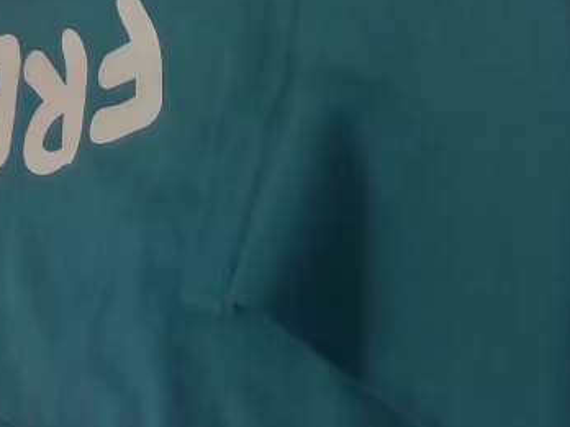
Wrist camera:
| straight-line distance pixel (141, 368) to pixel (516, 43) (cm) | 14.8 |
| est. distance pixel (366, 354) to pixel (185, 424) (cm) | 6.5 |
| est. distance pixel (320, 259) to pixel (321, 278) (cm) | 0.5 |
